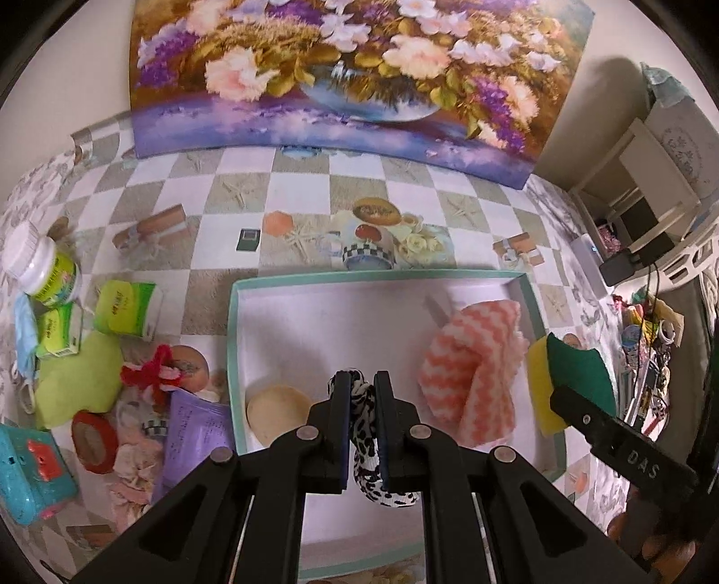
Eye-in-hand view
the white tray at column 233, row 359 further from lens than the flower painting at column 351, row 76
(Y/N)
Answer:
N
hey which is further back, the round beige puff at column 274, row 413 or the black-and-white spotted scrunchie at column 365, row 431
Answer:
the round beige puff
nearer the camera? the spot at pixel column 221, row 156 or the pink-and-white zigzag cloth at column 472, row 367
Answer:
the pink-and-white zigzag cloth at column 472, row 367
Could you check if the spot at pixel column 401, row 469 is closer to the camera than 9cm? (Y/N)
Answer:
Y
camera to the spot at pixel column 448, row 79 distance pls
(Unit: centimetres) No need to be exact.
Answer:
24cm
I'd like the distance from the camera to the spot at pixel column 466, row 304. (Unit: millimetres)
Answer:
265mm
